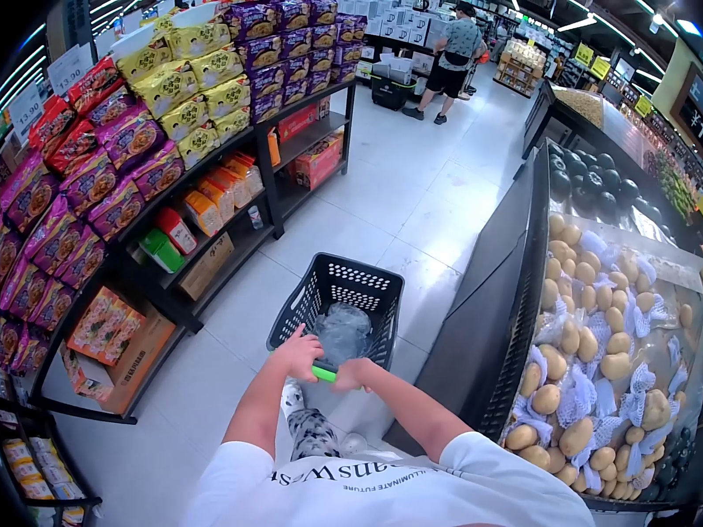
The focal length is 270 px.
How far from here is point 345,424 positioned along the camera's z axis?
1.19 m

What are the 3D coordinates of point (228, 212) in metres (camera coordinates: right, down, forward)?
(-0.585, -0.247, 1.179)

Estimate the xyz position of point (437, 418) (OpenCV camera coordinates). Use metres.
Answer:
(0.124, 0.224, 0.330)

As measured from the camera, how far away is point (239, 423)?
289 millimetres

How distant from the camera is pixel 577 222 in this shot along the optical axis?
0.66m

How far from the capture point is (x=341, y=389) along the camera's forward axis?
51.2cm

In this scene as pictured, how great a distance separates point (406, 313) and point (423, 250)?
465 millimetres

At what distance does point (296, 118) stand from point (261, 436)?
5.304ft

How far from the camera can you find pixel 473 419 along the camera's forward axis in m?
0.53

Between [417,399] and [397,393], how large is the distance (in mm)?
39

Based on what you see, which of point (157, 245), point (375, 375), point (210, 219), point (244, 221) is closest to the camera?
point (375, 375)

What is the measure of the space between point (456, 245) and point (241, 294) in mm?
1483

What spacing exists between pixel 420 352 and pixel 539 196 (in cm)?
98.7

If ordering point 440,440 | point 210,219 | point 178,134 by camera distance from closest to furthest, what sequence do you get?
point 440,440
point 178,134
point 210,219

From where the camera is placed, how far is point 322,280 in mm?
1211

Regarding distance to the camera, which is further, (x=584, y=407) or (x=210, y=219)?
(x=210, y=219)

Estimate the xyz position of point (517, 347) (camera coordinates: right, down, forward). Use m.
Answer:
(0.400, 0.199, 0.542)

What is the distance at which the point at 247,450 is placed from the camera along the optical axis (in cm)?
24.7

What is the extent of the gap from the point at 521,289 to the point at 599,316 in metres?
0.26

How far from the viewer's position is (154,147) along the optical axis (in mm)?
674

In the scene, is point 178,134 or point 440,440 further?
point 178,134

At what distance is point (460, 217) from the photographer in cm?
196.9

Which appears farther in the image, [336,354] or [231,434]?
[336,354]
